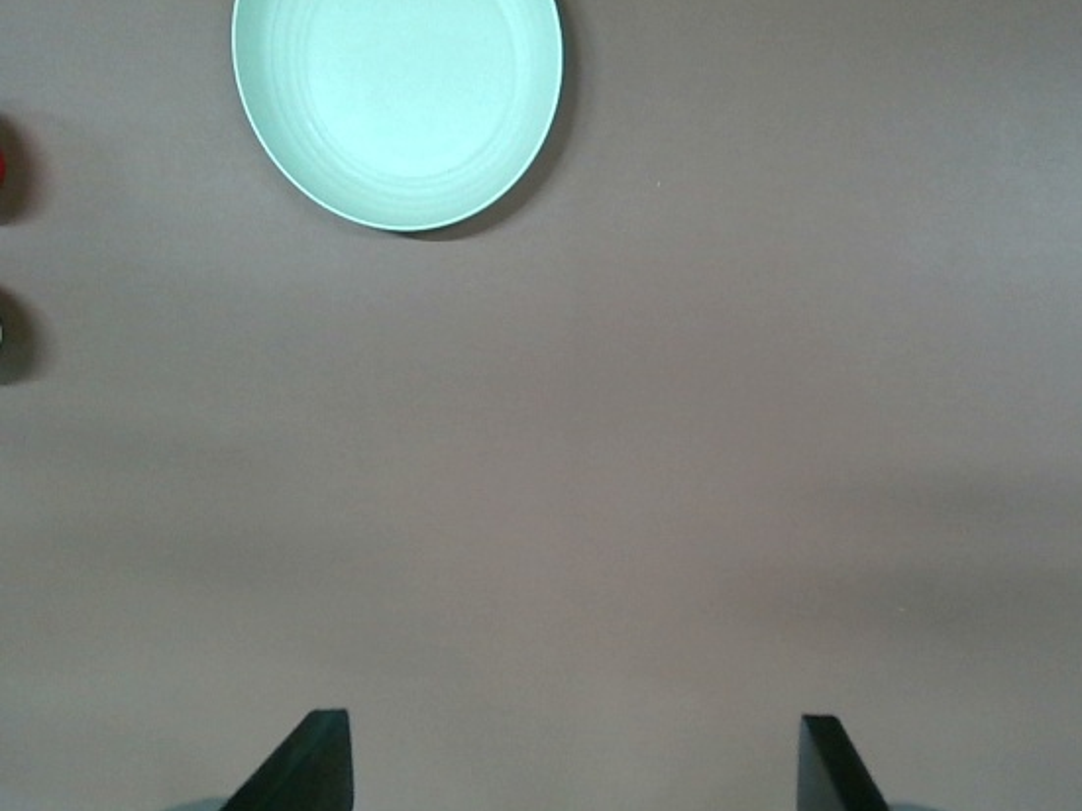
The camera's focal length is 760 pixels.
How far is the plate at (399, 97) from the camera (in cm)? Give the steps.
True span ≈ 21.7 cm
Edges: (244, 106), (556, 106)
Span in pixels = 556 - 244 = 312 px
Distance from the camera = focal length * true span / span in pixels = 760 * 21.7 / 312 = 52.9 cm
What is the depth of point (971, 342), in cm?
55.2
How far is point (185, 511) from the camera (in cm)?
61.2
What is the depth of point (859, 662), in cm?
60.6
